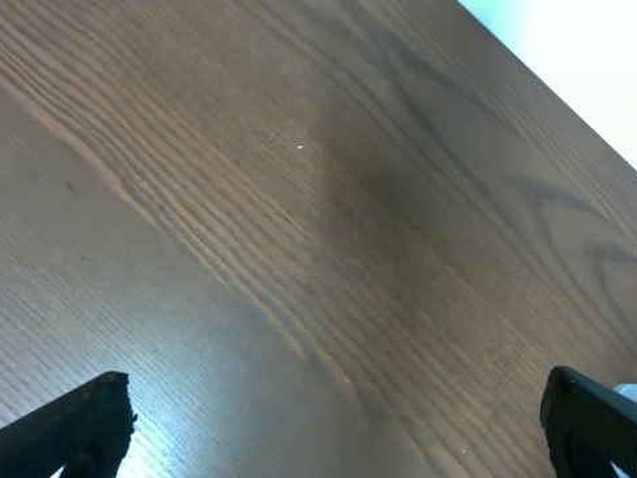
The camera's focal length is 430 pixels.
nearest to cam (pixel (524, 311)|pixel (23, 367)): pixel (23, 367)
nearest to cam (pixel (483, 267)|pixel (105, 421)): pixel (105, 421)
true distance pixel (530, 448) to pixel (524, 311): 12 cm
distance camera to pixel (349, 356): 36 cm
